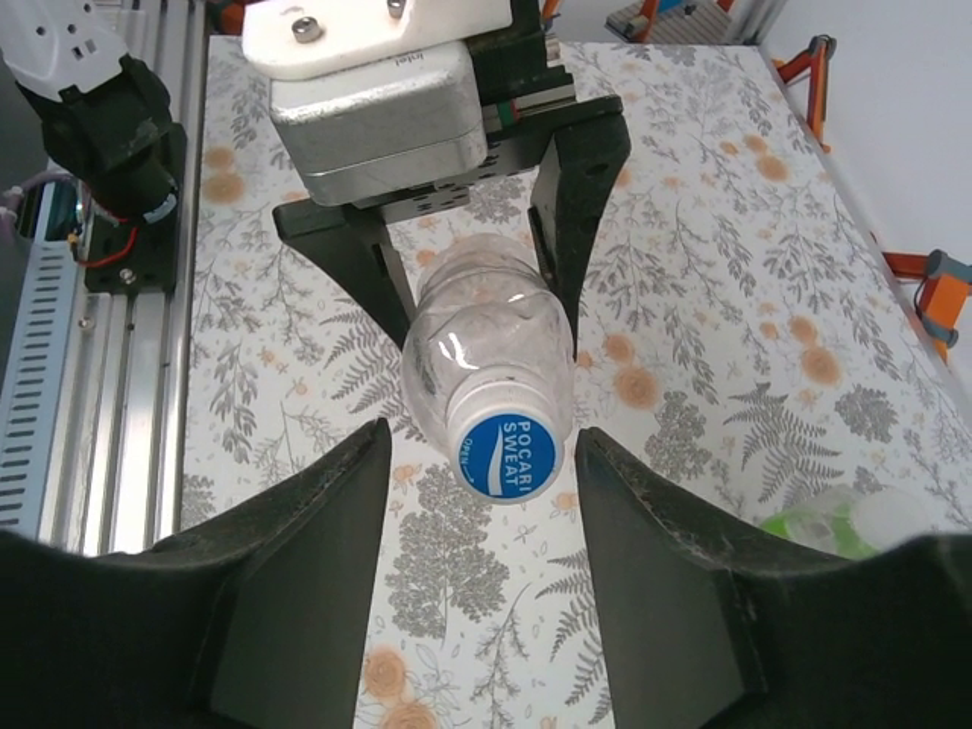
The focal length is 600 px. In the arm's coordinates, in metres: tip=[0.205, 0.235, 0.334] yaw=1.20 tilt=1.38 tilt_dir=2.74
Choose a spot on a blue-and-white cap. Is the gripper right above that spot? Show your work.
Blue-and-white cap: at (514, 454)
Going straight down, the gripper lands at: (482, 438)
Gap right in the picture ~ 0.009 m
Gap up in the picture ~ -0.003 m
Picture right, in the arm's axes = (cos(yaw), sin(yaw)) = (cos(1.20), sin(1.20)) = (0.362, 0.932)
Picture up, in the arm's axes = (-sin(yaw), cos(yaw)) = (-0.932, 0.362)
Move = gap right * picture right + gap up * picture up = 0.009 * (0.362, 0.932) + (-0.003) * (-0.932, 0.362) = (0.006, 0.007) m
New position = tip + move = (0.205, 0.235) + (0.006, 0.007) = (0.211, 0.242) m
Distance to move = sqrt(0.006**2 + 0.007**2) = 0.009 m
Lined up (within 0.02 m)? 0.009 < 0.02, so yes
